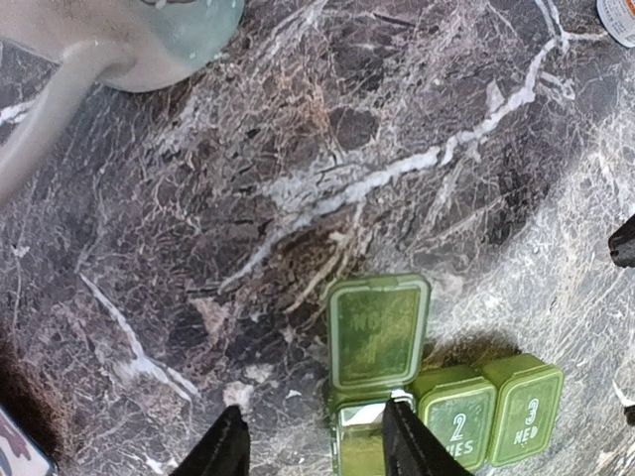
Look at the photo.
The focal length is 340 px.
- How far do I shift left or right to line up with the green pill box at [528, 384]? Give it in inches. Roughly is fine.
- 3 inches to the right
- To grab the green pill organiser at [378, 314], do I steer left or right?
- right
- In the robot's wrist image, does the tool tip move up or down to aim at the green pill organiser at [378, 314]?
- up
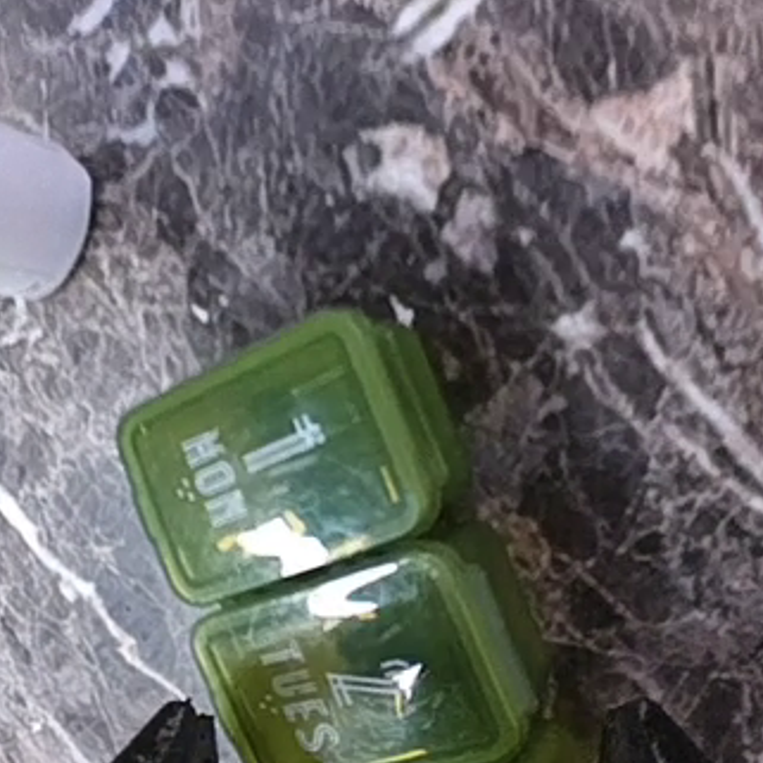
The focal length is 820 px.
- To grab the green pill box at [314, 452], do I steer left or right?
- left
- In the robot's wrist image, does the tool tip move up or down to aim at the green pill box at [314, 452]?
- up
